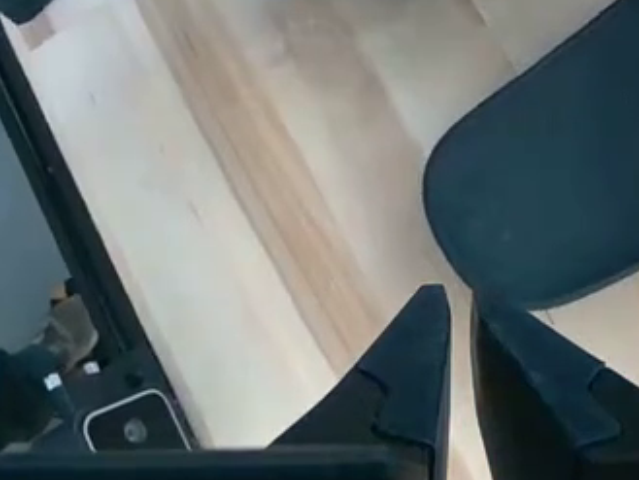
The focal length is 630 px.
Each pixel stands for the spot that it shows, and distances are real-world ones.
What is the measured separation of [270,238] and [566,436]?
0.695 feet

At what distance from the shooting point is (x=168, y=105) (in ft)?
0.925

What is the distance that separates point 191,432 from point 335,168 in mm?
124

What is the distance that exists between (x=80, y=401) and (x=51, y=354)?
1134 mm

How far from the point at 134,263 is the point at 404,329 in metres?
0.219

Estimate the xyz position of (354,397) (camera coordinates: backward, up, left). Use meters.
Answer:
(-0.069, -0.017, -0.004)

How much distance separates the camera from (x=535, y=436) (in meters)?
0.068

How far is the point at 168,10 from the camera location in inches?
11.11

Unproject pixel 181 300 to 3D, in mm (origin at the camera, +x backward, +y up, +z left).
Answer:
(-279, -25, 57)

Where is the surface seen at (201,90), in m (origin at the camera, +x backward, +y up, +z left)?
(-0.277, 0.064, 0.049)

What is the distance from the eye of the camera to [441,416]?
0.232ft

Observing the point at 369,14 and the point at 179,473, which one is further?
the point at 369,14

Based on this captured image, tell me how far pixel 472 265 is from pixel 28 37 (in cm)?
23.2

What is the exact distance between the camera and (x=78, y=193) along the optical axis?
296mm

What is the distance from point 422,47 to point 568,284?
0.109 meters

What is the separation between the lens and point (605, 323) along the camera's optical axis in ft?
0.724

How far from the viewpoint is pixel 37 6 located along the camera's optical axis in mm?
178

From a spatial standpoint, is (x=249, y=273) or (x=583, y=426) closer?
(x=583, y=426)

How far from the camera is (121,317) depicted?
0.288 meters

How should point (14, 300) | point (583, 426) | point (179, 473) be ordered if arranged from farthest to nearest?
1. point (14, 300)
2. point (583, 426)
3. point (179, 473)

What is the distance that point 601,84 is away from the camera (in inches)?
7.75

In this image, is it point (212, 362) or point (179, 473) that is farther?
point (212, 362)

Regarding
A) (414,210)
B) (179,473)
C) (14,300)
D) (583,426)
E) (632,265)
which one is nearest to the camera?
(179,473)
